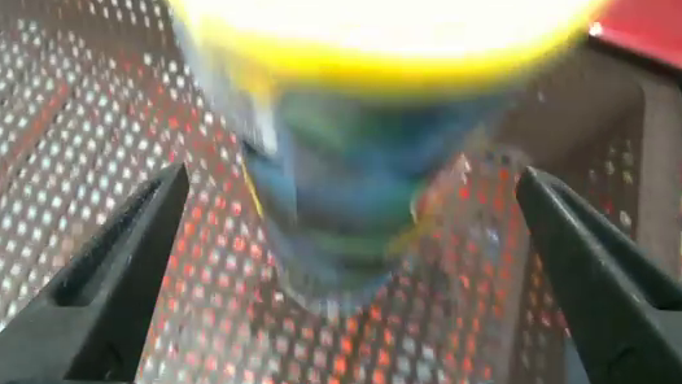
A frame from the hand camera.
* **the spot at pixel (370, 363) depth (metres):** 0.234
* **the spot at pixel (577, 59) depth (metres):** 0.227
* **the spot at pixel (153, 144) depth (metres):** 0.269
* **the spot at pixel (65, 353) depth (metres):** 0.066
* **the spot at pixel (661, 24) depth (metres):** 0.209
